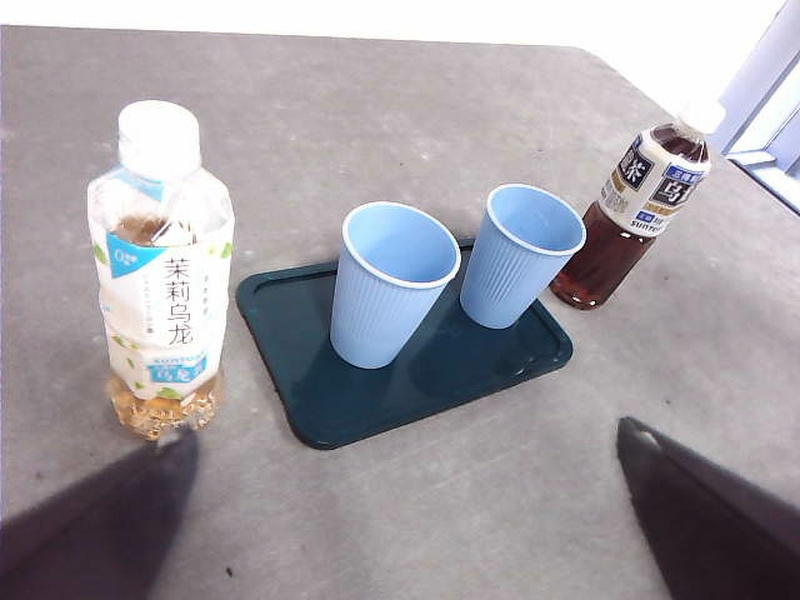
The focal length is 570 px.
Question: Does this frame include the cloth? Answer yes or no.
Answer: No.

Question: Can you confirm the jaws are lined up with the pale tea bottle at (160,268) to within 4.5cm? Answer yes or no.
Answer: No.

